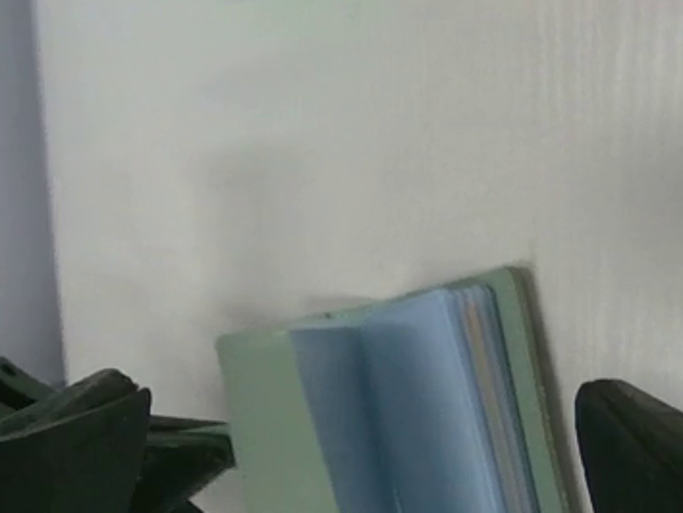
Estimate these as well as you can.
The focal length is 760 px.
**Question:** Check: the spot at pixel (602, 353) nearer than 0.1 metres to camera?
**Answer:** No

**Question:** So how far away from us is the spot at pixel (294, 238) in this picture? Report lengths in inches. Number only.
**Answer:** 13.3

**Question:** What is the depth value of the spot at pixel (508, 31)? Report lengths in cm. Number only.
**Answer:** 22.9

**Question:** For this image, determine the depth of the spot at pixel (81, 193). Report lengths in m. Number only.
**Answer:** 0.569

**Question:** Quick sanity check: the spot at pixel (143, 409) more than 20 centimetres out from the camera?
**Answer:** No

